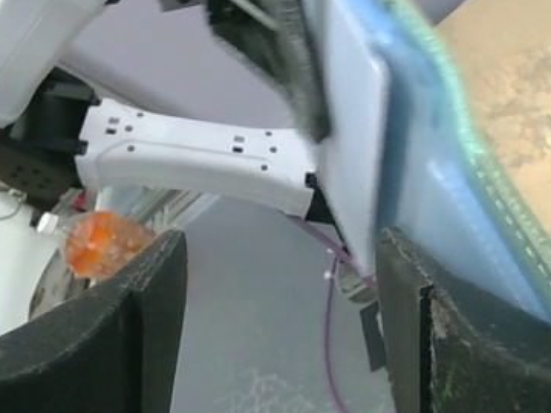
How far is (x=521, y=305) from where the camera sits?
0.350 ft

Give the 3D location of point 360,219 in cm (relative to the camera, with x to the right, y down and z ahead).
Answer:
(2.4, 0.4, 16.9)

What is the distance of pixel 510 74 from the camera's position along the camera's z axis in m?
0.588

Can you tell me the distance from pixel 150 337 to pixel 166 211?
3.230ft

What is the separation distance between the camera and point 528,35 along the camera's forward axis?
587mm

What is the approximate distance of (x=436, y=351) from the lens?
0.086 meters

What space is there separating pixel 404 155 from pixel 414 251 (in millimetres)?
24

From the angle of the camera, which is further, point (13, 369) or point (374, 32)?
point (374, 32)

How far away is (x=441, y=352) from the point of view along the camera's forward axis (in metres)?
0.084

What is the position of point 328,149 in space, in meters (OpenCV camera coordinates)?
(0.016, -0.018, 0.182)

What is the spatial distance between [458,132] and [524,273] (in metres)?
0.029

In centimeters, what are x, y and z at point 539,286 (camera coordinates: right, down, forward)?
(4.7, 1.4, 10.6)

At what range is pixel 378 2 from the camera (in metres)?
0.126

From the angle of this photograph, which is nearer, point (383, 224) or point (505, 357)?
point (505, 357)

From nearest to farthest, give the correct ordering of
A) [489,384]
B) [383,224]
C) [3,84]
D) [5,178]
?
[489,384], [383,224], [3,84], [5,178]

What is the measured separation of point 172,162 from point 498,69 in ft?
1.141

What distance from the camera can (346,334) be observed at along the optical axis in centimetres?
61.3

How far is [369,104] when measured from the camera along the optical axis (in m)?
0.133

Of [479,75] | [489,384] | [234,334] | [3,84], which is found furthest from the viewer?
[234,334]

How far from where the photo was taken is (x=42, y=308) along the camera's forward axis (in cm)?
182.3

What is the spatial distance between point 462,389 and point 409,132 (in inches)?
2.67

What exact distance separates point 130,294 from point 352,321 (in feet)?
1.751
